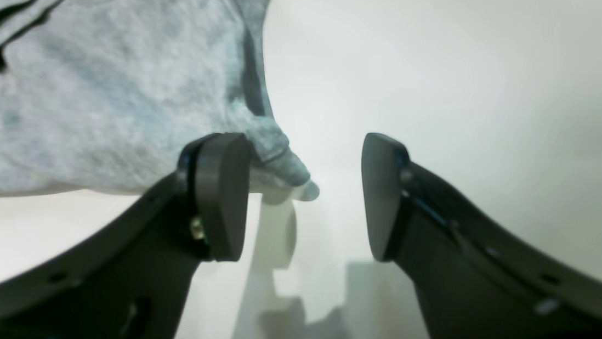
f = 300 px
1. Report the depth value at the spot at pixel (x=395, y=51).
Close to 0.173 m.
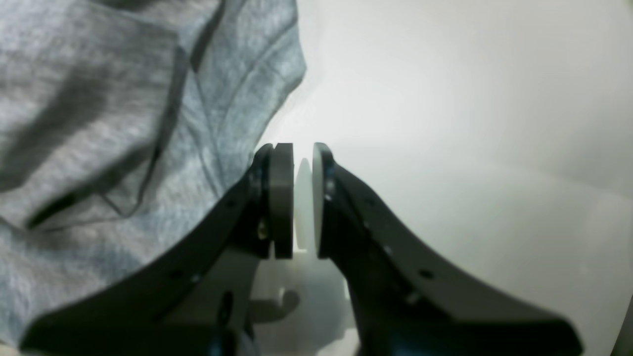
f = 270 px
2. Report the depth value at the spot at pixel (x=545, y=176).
Close to 0.183 m.
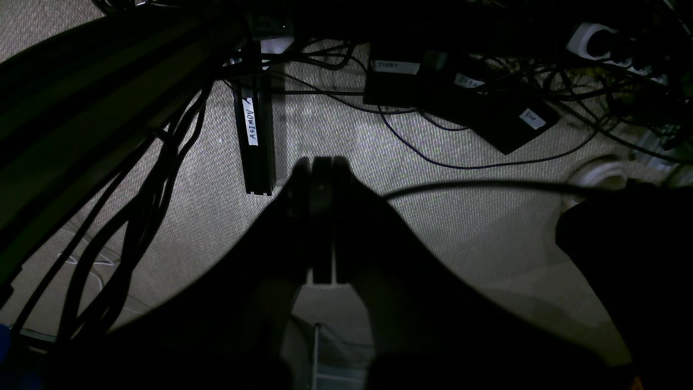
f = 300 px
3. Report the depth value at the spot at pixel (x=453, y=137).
Close to 0.568 m.
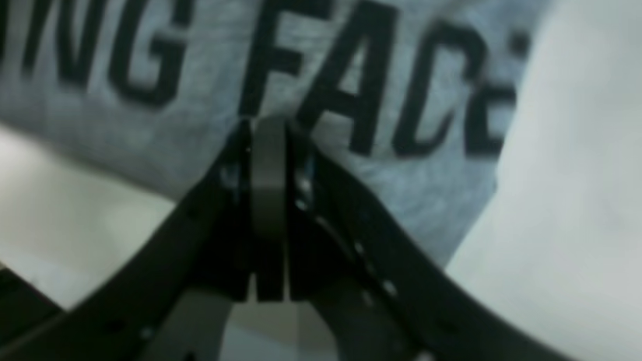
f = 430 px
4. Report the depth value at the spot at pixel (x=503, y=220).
Close to 0.152 m.
